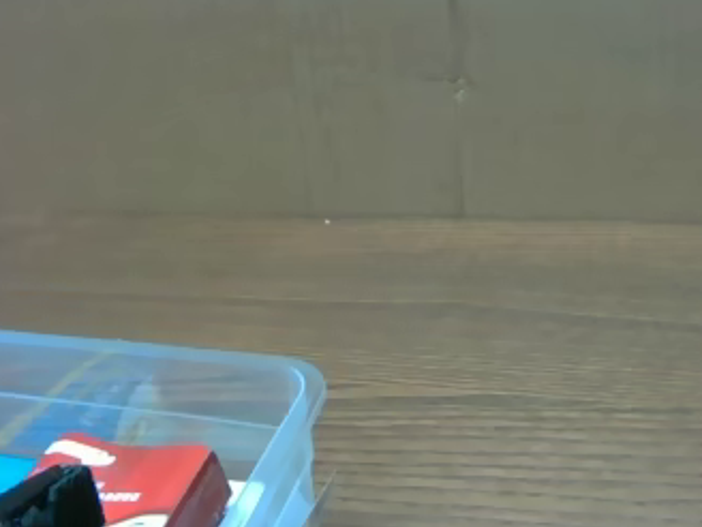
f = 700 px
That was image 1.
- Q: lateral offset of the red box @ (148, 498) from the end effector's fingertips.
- 9.7 cm to the left
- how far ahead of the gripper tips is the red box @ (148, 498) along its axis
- 11.5 cm
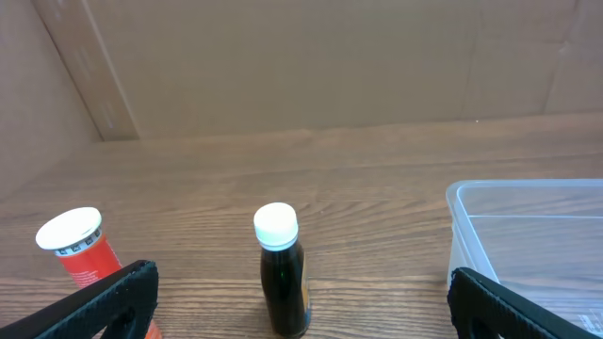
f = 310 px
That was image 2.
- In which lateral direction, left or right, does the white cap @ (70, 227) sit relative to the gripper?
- left
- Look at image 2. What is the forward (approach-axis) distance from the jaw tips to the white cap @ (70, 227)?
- 8.0 cm
